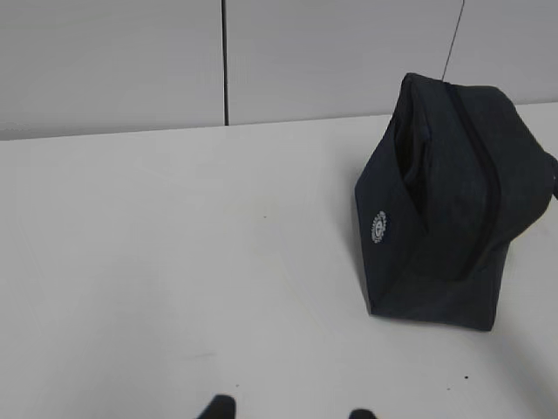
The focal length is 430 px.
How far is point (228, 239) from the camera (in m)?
0.559
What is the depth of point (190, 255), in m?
0.535
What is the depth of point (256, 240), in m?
0.560
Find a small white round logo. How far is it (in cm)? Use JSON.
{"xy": [380, 222], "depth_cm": 48.3}
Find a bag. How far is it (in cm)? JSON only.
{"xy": [456, 179], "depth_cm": 37.6}
